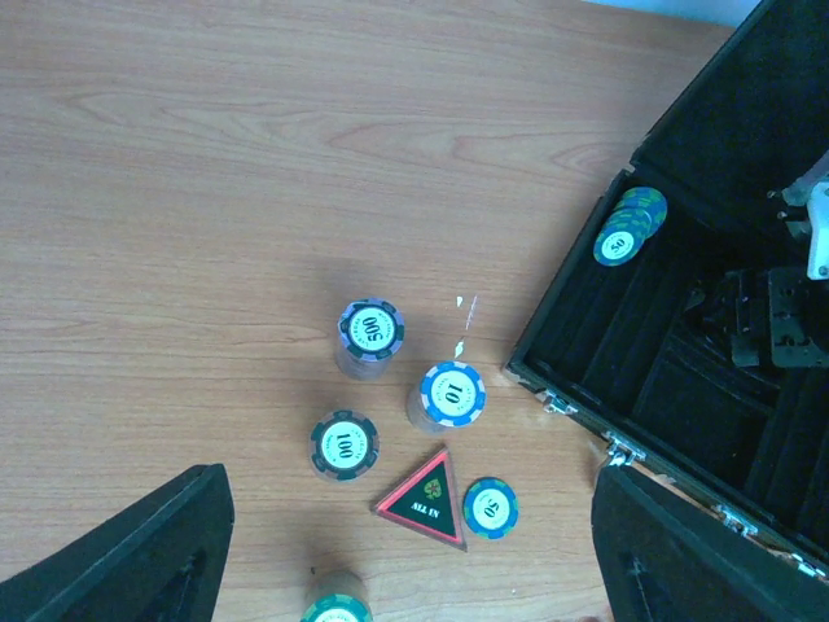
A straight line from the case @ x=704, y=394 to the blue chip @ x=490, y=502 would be 19.5 cm long.
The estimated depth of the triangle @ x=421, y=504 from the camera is 34.7 cm.
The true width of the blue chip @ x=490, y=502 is 3.9 cm.
